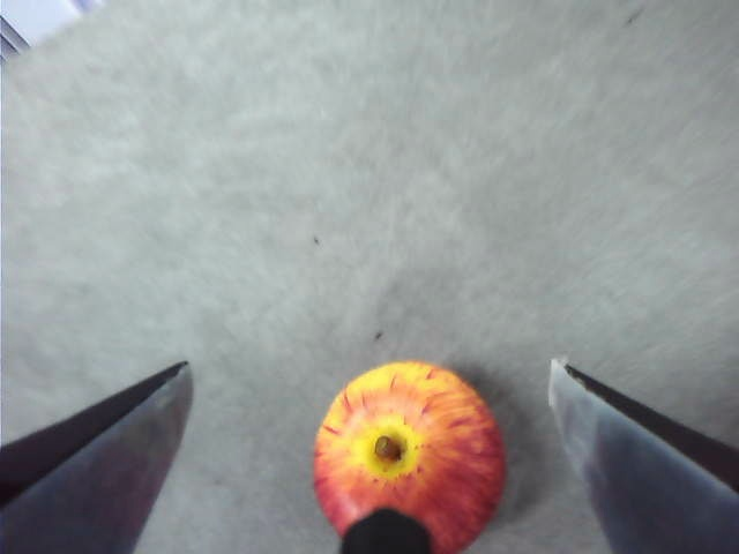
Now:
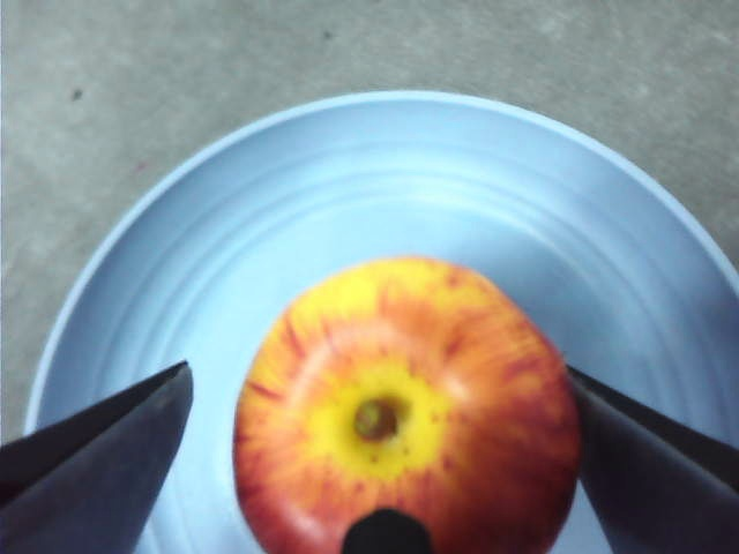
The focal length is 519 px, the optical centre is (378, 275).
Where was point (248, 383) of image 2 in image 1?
moved
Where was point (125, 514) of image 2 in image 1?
on the gripper
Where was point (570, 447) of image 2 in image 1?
on the gripper
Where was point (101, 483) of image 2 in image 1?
on the gripper
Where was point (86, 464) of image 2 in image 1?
on the gripper
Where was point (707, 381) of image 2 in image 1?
out of view
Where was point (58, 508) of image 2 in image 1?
on the gripper
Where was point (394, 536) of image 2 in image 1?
on the gripper
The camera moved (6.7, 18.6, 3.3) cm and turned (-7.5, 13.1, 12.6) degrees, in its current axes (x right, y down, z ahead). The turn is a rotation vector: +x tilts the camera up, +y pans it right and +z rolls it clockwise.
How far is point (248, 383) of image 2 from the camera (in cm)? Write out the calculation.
Same point in image 1: it moved, so can't triangulate
Depth by eye ≈ 10.3 cm
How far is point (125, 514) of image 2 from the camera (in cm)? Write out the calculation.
Same point in image 1: it moves with the camera, so can't triangulate
Depth by eye ≈ 10.0 cm
